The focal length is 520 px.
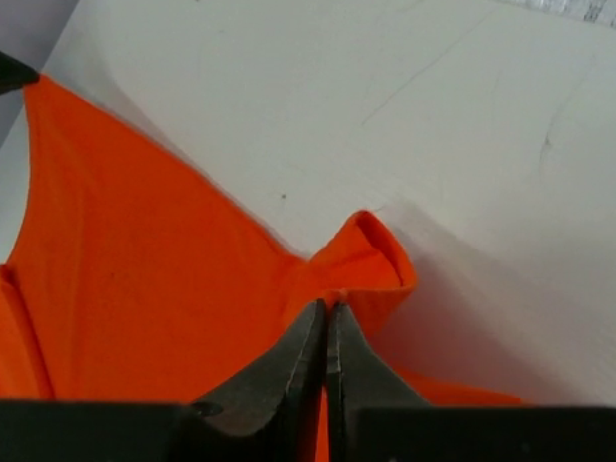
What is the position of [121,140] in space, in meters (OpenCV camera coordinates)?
(-0.174, -0.084, 0.509)

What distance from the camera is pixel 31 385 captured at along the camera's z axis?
482 millimetres

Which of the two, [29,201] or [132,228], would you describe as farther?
[29,201]

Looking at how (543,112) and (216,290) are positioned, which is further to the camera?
(216,290)

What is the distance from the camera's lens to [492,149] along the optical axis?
272 mm

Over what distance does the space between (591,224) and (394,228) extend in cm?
10.5

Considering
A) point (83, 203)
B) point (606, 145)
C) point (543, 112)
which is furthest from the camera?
point (83, 203)

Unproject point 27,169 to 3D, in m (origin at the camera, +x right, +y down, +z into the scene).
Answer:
(-0.333, -0.072, 0.649)

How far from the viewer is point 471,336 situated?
0.249m

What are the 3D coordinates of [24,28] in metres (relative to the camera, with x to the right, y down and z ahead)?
(-0.364, -0.260, 0.712)

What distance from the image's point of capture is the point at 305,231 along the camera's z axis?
0.338 meters

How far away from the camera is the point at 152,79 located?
52.0 centimetres

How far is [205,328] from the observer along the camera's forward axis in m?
0.368

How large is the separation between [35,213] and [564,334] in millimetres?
549

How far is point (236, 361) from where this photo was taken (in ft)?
1.116

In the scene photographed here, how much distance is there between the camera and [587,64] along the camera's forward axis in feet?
0.827

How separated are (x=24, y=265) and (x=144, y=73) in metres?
0.237

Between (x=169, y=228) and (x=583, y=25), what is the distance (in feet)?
1.043

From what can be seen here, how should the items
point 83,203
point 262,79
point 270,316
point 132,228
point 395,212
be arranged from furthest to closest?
1. point 83,203
2. point 132,228
3. point 262,79
4. point 270,316
5. point 395,212

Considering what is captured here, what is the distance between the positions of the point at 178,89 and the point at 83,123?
0.133m

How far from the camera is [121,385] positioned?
410mm

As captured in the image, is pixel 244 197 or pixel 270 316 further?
pixel 244 197

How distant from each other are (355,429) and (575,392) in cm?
21.9
